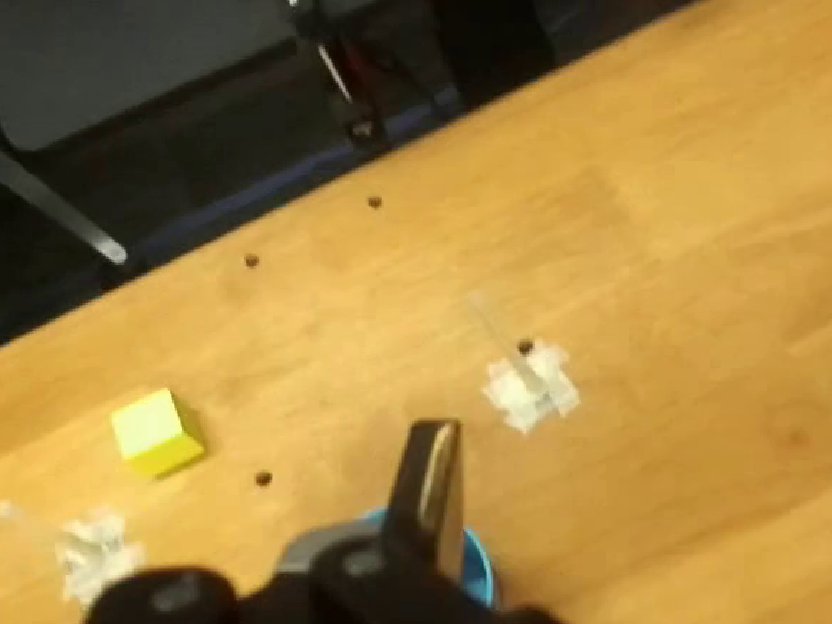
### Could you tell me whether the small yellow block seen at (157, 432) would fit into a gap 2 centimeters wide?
no

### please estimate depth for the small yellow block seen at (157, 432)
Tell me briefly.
About 55.6 centimeters.

